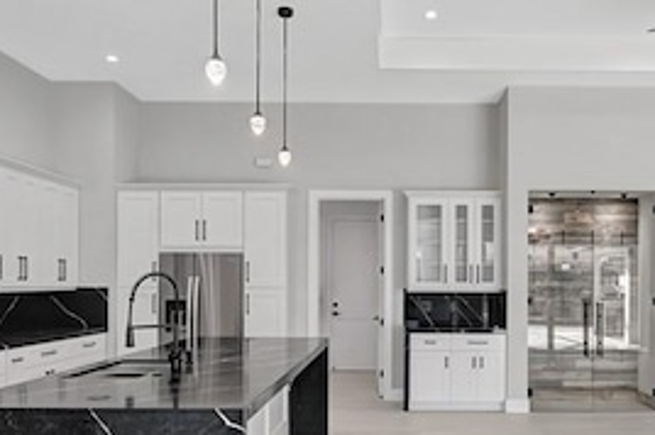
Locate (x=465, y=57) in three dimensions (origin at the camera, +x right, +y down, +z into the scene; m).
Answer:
(1.33, -1.48, 6.50)

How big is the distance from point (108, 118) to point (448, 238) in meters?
3.74

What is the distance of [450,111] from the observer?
7711mm

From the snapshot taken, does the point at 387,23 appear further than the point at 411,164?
No

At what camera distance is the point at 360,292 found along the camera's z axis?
10001mm

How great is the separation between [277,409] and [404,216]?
11.3 feet

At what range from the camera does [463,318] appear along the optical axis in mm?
7272

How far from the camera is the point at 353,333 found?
9.95 meters

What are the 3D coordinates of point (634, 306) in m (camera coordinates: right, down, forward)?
(3.21, 0.94, 6.78)

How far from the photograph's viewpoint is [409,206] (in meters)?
7.39

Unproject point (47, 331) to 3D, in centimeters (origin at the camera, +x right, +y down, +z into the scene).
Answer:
(-259, 110, 658)

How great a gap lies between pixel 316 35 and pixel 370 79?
1.26 m

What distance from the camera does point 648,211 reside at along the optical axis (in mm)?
6764

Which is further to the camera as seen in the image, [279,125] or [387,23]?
[279,125]

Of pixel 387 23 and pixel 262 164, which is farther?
pixel 262 164

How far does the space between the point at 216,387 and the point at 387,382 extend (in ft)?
16.3

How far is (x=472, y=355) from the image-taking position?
678 cm

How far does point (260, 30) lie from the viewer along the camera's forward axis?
5.57 m

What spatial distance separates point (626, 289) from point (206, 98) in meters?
4.97

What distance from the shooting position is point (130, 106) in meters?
7.77

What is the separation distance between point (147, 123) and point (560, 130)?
451 cm
